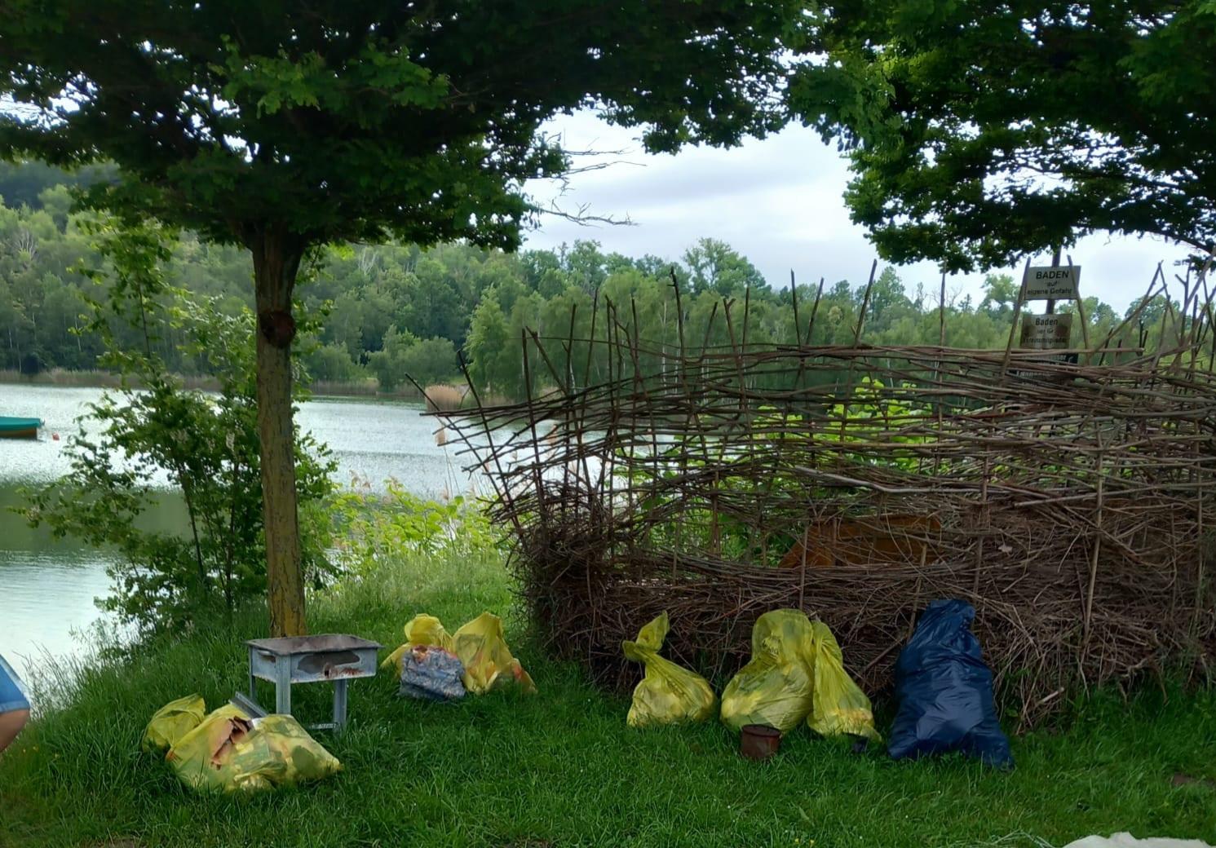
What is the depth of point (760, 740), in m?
4.41
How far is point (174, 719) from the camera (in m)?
4.20
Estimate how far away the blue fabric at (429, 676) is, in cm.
499.6
